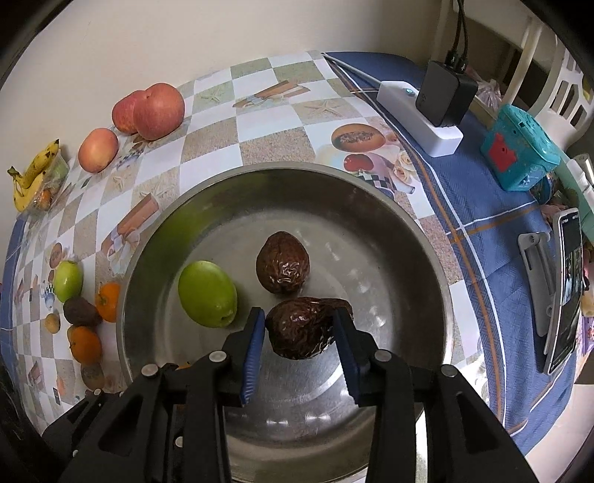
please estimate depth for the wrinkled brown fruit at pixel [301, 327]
Roughly 11.8 centimeters
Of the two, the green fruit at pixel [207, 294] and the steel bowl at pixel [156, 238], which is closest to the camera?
The green fruit
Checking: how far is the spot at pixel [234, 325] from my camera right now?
Roughly 15.6 centimeters
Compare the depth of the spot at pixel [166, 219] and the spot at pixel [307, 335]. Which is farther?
The spot at pixel [166, 219]
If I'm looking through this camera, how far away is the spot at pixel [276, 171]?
Roughly 16.1 centimeters
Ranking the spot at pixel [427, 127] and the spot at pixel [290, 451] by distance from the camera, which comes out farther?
The spot at pixel [427, 127]
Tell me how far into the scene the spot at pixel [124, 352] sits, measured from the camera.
Roughly 12.2 centimeters
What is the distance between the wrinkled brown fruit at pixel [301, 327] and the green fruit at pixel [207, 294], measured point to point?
Roughly 6.0 centimeters
